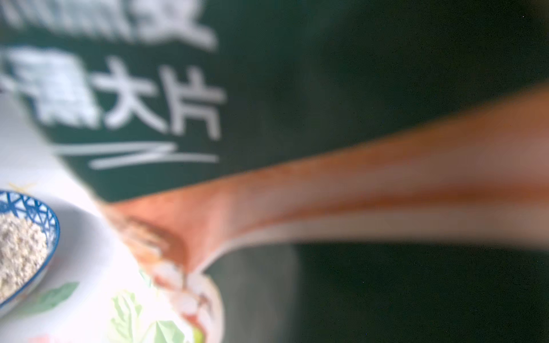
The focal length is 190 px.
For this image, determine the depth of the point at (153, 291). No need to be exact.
22 cm

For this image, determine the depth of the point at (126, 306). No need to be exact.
20 cm

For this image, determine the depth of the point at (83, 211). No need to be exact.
25 cm

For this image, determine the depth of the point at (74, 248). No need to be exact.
22 cm

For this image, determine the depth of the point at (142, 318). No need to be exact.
20 cm

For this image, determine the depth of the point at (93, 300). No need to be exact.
20 cm

